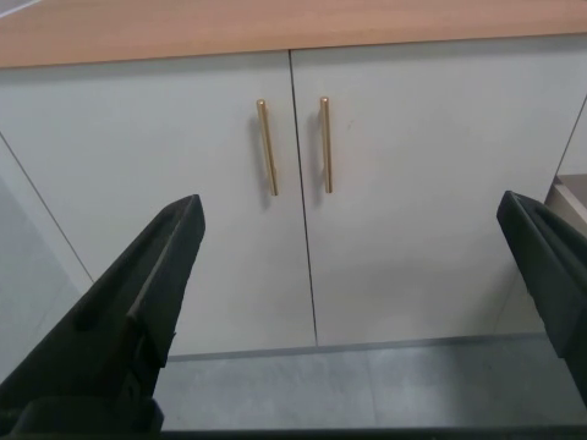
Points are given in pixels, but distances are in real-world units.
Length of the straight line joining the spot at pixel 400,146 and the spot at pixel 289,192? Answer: ~18.7 cm
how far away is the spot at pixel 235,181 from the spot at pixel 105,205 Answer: ~21.5 cm
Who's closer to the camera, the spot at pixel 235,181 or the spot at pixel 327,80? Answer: the spot at pixel 327,80
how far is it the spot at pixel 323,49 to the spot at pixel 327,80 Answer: ~4.0 cm
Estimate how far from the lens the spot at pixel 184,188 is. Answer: ~63.9 cm
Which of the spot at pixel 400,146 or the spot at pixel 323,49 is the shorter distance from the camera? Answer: the spot at pixel 323,49
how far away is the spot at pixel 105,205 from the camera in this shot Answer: ~66.1 cm
